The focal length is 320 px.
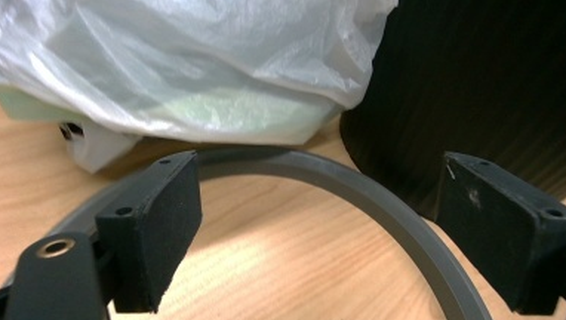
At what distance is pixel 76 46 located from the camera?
6.05 inches

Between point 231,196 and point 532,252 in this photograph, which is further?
point 231,196

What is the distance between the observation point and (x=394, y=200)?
0.762ft

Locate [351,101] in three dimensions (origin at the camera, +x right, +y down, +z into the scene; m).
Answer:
(0.042, -0.036, 0.197)

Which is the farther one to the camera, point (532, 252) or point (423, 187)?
point (423, 187)

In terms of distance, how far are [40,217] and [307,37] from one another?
0.650 ft

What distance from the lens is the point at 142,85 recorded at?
0.16 m

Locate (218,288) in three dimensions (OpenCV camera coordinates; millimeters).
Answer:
(-38, 75, 189)

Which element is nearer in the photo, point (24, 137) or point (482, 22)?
point (482, 22)

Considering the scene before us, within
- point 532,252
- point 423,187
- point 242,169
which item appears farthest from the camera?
point 242,169

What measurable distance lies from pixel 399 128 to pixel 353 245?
3.37 inches

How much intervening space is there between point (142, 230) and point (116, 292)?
0.01m

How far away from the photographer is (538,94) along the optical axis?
15.0 centimetres

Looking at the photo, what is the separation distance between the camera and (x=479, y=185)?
7.9 cm

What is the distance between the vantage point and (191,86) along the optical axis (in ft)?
0.56

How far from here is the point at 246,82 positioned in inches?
7.02

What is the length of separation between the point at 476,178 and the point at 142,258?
8.0 cm

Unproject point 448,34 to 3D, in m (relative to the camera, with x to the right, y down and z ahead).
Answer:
(0.086, -0.065, 0.163)

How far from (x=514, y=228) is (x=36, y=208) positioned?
0.25 metres

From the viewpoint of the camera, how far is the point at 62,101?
160 mm

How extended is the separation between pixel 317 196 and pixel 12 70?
19.8cm

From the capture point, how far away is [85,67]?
0.511ft

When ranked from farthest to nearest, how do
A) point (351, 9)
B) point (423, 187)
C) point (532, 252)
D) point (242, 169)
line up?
point (242, 169), point (423, 187), point (351, 9), point (532, 252)
